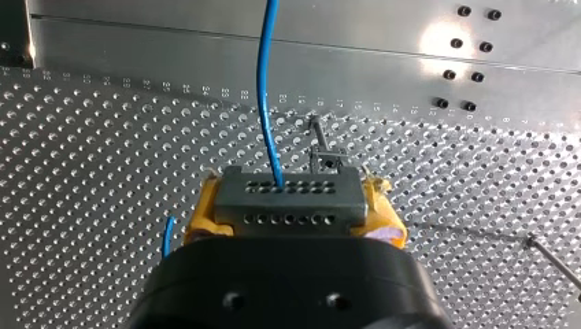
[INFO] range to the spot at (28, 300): 0.52 meters
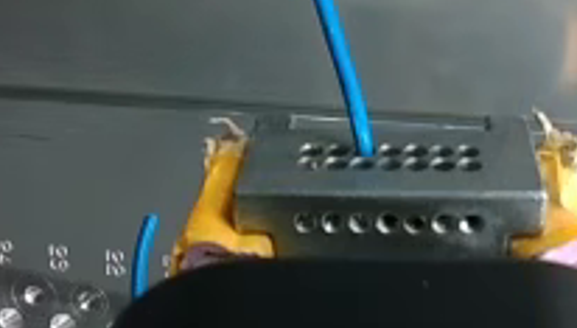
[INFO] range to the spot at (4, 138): 0.28 meters
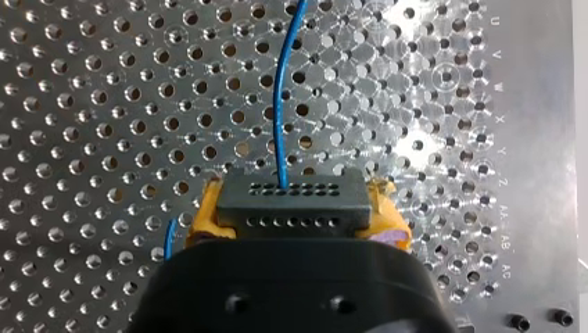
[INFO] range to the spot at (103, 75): 0.25 meters
